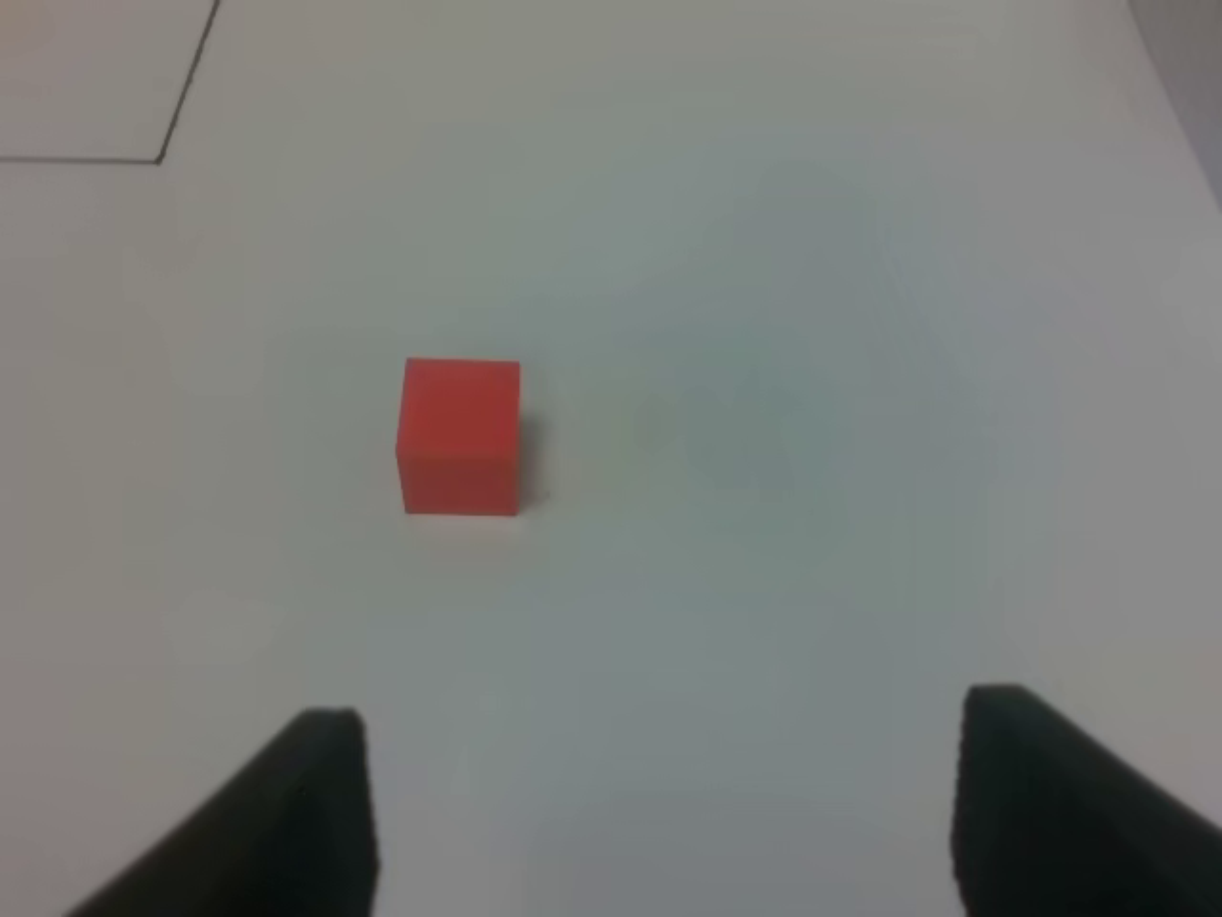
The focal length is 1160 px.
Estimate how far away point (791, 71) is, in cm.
59.5
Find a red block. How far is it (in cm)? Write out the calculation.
Position in the image: (455, 447)
Endpoints: (458, 360), (458, 512)
Size in pixels = 512 - 360 = 152 px
Real size ≈ 5.3 cm
Distance from the camera = focal length · real size / size in pixels = 1160 · 5.3 / 152 = 40.4 cm
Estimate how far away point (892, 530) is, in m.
0.422
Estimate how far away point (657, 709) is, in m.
0.372
